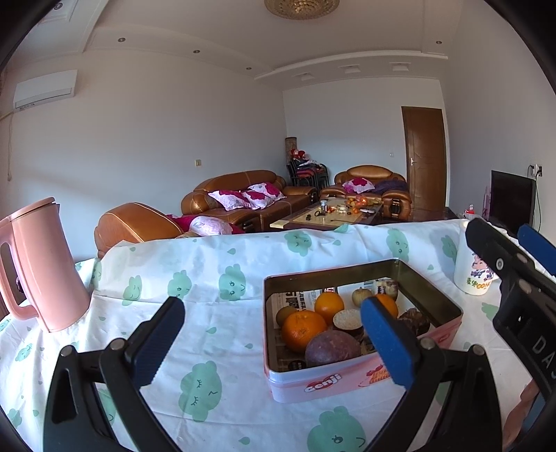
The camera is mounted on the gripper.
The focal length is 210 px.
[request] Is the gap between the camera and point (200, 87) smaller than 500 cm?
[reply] Yes
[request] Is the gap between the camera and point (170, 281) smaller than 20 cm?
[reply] No
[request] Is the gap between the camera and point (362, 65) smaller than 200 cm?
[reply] No
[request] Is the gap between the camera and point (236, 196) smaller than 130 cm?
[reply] No
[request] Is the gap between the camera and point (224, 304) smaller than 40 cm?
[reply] Yes
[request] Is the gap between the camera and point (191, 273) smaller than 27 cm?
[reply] No
